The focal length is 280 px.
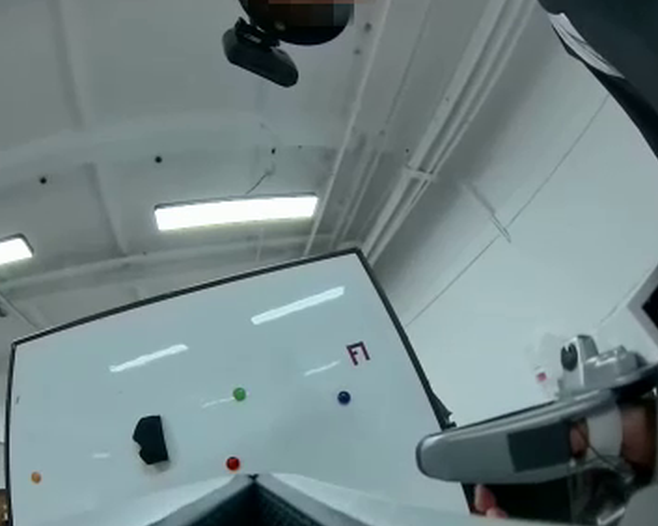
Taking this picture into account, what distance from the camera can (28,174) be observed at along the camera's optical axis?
1559 mm

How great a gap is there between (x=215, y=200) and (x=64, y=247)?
1988mm

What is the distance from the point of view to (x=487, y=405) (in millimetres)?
2259

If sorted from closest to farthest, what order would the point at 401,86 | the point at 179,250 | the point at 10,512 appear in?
1. the point at 10,512
2. the point at 401,86
3. the point at 179,250

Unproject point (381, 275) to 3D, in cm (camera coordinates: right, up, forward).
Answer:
(65.6, -14.4, 368.0)

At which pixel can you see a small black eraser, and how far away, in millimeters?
[151,437], 451 millimeters

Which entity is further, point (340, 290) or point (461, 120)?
point (461, 120)

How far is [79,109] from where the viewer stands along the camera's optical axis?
5.085ft

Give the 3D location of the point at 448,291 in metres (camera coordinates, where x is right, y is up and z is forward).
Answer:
(1.156, -0.246, 2.785)

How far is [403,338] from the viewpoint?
0.772 m

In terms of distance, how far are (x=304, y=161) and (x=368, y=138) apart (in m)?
0.650

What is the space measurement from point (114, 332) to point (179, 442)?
379mm

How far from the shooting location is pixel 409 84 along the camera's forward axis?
245.1cm

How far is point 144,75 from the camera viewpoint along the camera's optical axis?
1670 mm

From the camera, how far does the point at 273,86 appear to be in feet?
7.268

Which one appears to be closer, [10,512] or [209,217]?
[10,512]

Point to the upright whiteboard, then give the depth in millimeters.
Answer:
(198, 390), 573 millimeters

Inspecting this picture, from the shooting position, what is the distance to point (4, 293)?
1861 millimetres

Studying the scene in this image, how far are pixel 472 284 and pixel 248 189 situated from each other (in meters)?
2.297
